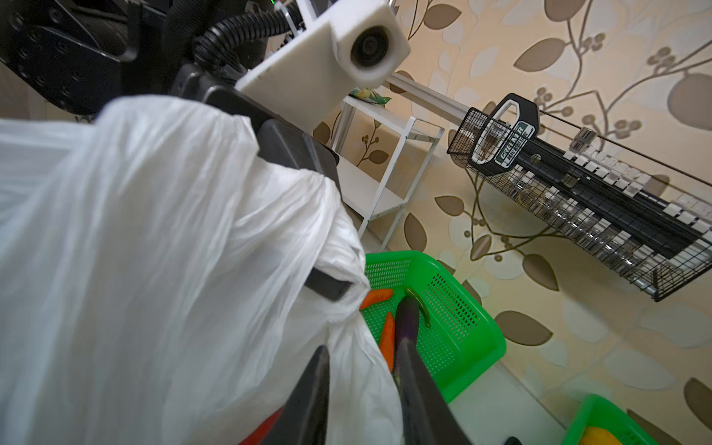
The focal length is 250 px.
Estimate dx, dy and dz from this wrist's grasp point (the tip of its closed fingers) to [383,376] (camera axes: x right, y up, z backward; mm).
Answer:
(9, -14, -12)

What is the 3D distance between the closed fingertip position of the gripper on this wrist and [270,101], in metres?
0.129

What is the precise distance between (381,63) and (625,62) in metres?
0.583

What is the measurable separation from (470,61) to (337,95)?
2.045 feet

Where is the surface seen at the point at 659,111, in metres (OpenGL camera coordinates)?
(0.495, 0.164, -0.418)

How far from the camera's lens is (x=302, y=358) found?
0.314ft

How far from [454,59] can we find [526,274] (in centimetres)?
52.7

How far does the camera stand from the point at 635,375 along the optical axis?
453 mm

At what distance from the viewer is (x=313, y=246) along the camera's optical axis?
0.088 m

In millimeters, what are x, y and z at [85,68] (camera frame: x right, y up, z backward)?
(-163, 81, -145)

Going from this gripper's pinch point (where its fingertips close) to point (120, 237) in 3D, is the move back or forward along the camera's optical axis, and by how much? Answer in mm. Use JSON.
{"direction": "back", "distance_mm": 43}

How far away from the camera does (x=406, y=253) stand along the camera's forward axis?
59.1cm

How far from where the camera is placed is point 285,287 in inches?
3.27

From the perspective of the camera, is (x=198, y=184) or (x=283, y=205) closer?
(x=198, y=184)

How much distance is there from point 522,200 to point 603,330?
309mm

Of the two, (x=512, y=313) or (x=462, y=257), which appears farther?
(x=462, y=257)

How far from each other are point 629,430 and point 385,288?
1.586ft

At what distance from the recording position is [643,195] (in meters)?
0.325

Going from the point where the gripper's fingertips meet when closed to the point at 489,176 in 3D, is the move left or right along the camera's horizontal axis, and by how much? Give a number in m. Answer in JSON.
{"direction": "right", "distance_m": 0.232}

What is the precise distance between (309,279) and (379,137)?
0.770 meters

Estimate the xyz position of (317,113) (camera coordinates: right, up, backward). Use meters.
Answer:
(-0.029, 0.059, -0.154)

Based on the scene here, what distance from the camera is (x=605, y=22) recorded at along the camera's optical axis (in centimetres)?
45.8

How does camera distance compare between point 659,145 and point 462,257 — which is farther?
point 462,257

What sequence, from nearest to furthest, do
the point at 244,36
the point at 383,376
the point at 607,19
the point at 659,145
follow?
the point at 383,376
the point at 244,36
the point at 659,145
the point at 607,19

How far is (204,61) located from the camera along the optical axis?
12.3 centimetres

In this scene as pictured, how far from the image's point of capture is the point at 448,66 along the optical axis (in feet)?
2.153

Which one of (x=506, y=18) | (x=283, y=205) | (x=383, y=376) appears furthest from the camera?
(x=506, y=18)
